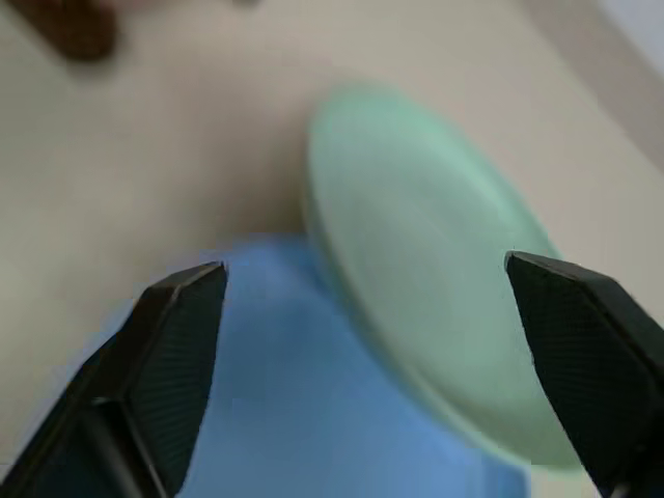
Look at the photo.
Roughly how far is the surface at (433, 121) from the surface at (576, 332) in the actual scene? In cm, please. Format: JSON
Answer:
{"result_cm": 20.2}
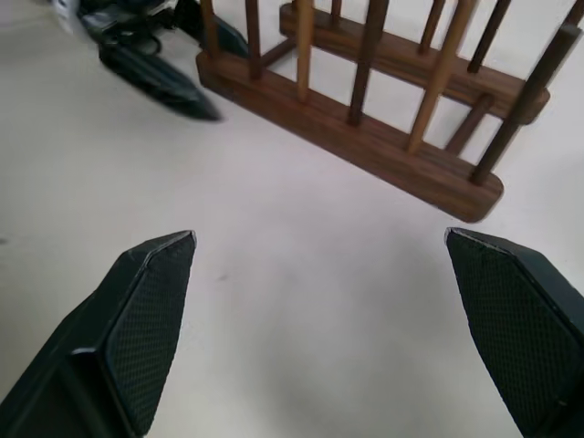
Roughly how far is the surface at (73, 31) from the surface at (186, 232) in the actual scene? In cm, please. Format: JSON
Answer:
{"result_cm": 18.4}
